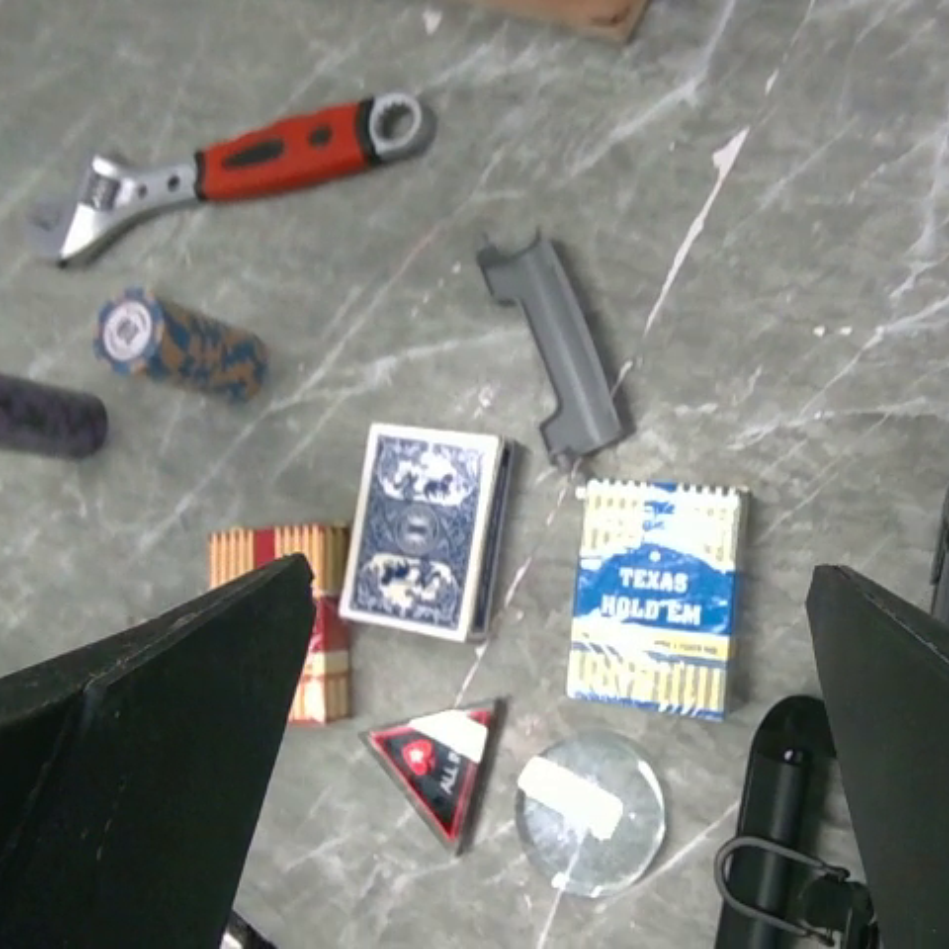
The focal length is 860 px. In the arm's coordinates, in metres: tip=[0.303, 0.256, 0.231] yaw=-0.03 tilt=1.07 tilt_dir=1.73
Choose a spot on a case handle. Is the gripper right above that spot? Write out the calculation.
Case handle: pixel (774, 833)
Where the gripper would land: (737, 599)
Gap right in the picture ≈ 0.012 m
Gap up in the picture ≈ -0.086 m
Picture right, in the arm's axes = (cos(yaw), sin(yaw)) = (cos(-0.03), sin(-0.03)) = (1.000, -0.030)
Picture up, in the arm's axes = (-sin(yaw), cos(yaw)) = (0.030, 1.000)
Move = gap right × picture right + gap up × picture up = 0.012 × (1.000, -0.030) + (-0.086) × (0.030, 1.000) = (0.009, -0.086) m
Goal = tip + move = (0.303, 0.256) + (0.009, -0.086) = (0.312, 0.170) m
Distance to move = √(0.009² + (-0.086)²) = 0.086 m
Lined up (within 0.02 m)? 0.086 ≥ 0.02, so no
